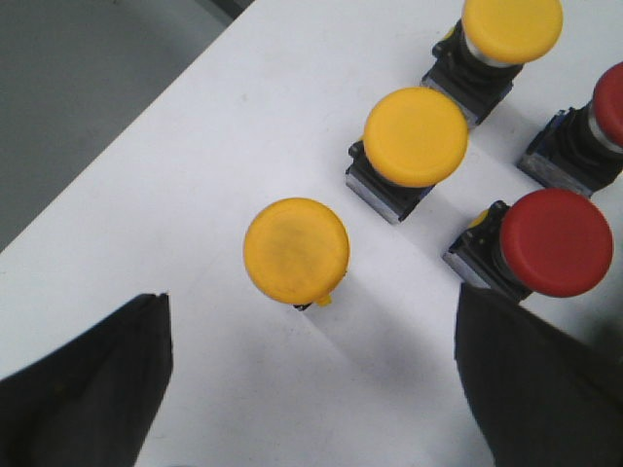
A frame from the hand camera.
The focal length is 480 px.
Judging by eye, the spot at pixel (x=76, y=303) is 239 millimeters from the camera.
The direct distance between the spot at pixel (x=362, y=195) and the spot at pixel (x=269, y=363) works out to 95 millimeters.
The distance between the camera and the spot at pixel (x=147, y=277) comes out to 241 millimeters.
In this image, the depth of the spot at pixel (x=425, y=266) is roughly 241 millimeters.
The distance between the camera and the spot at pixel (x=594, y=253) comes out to 166 millimeters.
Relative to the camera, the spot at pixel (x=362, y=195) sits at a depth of 241 millimeters.
